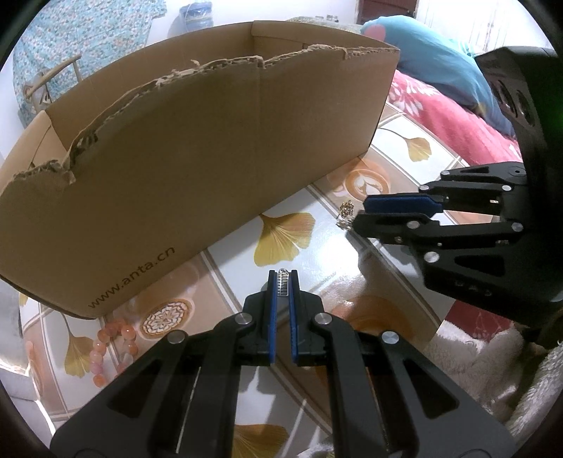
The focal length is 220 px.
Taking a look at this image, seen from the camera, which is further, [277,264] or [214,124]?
[277,264]

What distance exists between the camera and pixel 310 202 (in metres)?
0.165

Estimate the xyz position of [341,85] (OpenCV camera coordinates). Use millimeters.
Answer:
(34, -83, 107)

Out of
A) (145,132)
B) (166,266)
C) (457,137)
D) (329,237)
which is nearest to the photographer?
(145,132)

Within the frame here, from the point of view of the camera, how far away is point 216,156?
0.092m

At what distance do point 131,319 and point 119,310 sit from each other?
13mm

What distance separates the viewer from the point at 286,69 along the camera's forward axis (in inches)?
3.05

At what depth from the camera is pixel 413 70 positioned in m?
0.326

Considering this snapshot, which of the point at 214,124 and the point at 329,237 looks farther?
the point at 329,237

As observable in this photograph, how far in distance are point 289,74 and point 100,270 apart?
0.136 meters

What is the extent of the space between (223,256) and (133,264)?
59mm

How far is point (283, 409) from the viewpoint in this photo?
0.285ft

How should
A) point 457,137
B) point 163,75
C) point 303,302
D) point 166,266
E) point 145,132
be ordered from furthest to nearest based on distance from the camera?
point 457,137
point 163,75
point 166,266
point 303,302
point 145,132

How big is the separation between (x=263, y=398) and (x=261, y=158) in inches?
5.29

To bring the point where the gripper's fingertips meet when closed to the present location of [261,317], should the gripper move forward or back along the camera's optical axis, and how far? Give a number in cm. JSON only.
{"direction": "back", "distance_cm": 4.8}

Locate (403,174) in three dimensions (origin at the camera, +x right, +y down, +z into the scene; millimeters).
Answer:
(121, -51, 190)

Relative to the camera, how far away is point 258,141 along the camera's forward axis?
0.102 metres

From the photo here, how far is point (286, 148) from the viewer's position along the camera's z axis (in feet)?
0.398

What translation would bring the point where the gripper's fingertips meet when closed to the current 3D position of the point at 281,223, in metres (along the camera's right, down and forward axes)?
(-0.001, -0.035, 0.024)

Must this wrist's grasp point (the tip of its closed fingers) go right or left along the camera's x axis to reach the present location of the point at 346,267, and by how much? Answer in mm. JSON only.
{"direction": "right", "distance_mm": 42}

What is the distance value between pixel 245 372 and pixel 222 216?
0.094 m

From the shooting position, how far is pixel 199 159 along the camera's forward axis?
86 millimetres

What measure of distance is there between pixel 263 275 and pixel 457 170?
16.2 centimetres

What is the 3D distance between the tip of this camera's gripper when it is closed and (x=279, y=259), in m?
0.015

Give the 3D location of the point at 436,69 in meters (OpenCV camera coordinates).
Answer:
(0.327, -0.331, 0.281)

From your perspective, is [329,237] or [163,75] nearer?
[329,237]

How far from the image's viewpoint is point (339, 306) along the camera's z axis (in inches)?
4.82
